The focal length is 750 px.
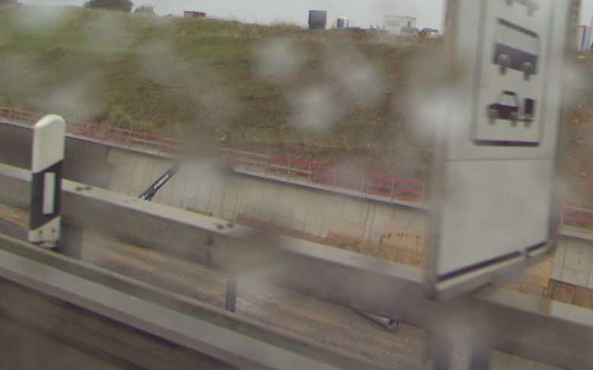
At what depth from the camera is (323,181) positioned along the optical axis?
148 feet

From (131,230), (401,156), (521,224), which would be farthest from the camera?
(131,230)

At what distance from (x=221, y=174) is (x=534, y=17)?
4931 centimetres

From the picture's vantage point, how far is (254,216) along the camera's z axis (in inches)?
1932

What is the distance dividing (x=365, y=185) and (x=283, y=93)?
18.8m

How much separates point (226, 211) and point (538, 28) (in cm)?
4850

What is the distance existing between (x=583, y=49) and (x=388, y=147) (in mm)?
45486

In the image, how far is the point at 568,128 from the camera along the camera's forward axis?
3093mm

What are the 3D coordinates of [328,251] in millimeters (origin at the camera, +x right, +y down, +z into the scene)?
(1936, 3741, 44834)

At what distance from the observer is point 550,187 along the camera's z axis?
3096mm

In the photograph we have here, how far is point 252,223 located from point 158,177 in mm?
10356

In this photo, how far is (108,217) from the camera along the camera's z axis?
5882cm

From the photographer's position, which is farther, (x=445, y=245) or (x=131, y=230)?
(x=131, y=230)

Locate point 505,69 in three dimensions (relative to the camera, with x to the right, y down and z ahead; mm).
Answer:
(690, -368, 2417)

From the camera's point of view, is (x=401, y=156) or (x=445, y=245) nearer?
(x=445, y=245)

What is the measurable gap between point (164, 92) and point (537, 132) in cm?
6658

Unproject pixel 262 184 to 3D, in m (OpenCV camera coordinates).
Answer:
(-2.11, -0.11, 48.94)

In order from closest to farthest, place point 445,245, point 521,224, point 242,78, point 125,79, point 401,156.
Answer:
point 521,224, point 445,245, point 401,156, point 242,78, point 125,79

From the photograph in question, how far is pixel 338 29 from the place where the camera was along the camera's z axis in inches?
2873

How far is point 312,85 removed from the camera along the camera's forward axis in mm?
59410

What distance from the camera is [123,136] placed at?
58.4m

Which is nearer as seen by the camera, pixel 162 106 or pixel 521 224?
pixel 521 224

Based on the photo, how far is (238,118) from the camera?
5889 centimetres
